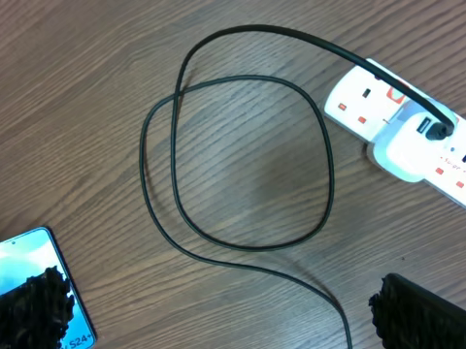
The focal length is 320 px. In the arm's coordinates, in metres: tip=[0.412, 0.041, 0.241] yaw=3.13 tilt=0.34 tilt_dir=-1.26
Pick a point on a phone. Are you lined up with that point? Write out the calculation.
Phone: pixel (16, 260)
Going straight down, the gripper lands at: (255, 180)
Offset right in the image ~ -0.289 m
Offset up in the image ~ -0.103 m
Image right, in the arm's axes = (cos(yaw), sin(yaw)) = (cos(3.13), sin(3.13)) = (-1.000, 0.012)
Image up, in the arm's axes = (-sin(yaw), cos(yaw)) = (-0.012, -1.000)
Move = offset right * image right + offset up * image up = -0.289 * (-1.000, 0.012) + (-0.103) * (-0.012, -1.000) = (0.290, 0.100) m
New position = tip + move = (0.412, 0.041) + (0.290, 0.100) = (0.702, 0.141) m
Distance to move = sqrt(0.290**2 + 0.100**2) = 0.307 m
Lined up (within 0.02 m)? 0.307 >= 0.02, so no
